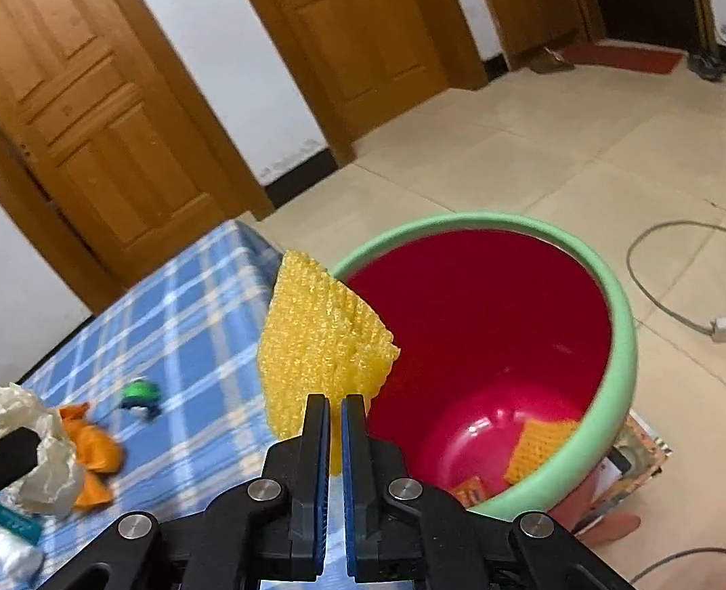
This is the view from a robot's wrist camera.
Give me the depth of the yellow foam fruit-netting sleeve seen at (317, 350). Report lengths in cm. 12.9 cm.
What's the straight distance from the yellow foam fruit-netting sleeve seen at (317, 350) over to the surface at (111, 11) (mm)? 1976 mm.
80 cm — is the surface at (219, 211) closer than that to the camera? No.
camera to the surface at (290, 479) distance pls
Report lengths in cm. 8.5 cm.
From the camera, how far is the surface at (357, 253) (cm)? 34.1 cm.
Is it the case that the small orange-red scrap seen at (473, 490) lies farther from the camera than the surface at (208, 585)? Yes.
